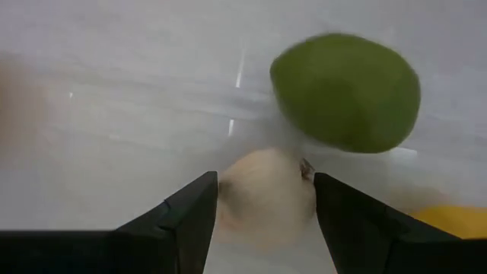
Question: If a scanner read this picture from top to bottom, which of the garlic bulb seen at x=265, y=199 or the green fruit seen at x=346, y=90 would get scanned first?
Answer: The green fruit

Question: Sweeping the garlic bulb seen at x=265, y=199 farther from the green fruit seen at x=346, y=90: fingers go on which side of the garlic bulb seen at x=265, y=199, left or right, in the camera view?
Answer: Right

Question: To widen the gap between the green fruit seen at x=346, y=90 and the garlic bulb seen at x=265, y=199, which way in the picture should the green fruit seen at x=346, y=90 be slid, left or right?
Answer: Right

